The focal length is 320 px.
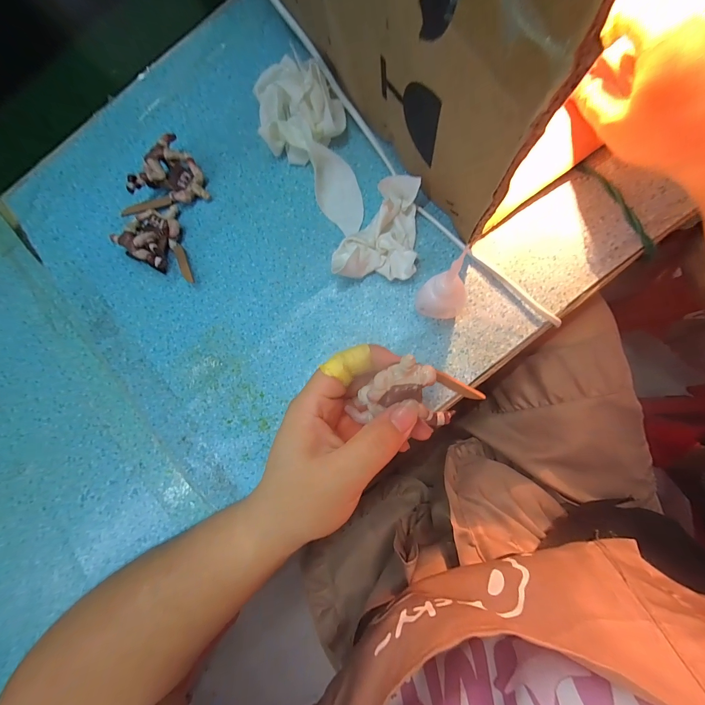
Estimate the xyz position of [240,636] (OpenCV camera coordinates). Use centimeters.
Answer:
(-34.5, 87.6, 98.2)

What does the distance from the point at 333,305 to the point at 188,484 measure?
0.642 ft

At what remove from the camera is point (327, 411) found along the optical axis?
180mm

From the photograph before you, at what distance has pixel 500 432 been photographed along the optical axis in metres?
0.389

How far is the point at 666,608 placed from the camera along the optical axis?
184 mm

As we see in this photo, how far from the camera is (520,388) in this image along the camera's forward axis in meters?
0.359

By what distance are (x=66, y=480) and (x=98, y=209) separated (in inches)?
10.01

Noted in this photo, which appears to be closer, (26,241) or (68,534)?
(68,534)

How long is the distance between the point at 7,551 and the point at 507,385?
522 millimetres

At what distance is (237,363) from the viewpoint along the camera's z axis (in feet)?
0.904

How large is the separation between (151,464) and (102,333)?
12.9 cm

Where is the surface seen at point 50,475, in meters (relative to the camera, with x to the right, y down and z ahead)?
(-0.273, 0.111, 0.287)

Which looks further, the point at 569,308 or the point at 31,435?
the point at 31,435

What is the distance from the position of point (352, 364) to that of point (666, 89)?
0.240 metres

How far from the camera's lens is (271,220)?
0.285 m

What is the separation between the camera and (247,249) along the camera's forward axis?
0.285m

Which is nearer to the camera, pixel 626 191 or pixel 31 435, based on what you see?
pixel 626 191

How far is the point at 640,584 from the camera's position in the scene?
199 mm

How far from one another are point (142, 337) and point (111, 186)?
156 millimetres

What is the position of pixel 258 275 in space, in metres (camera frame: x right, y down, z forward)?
(-0.083, -0.068, 0.281)

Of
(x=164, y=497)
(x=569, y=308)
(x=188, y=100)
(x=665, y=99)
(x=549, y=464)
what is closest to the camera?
(x=665, y=99)

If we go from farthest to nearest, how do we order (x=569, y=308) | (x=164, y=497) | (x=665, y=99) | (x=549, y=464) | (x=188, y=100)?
1. (x=549, y=464)
2. (x=188, y=100)
3. (x=164, y=497)
4. (x=569, y=308)
5. (x=665, y=99)

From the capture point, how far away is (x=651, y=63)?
18.4 centimetres
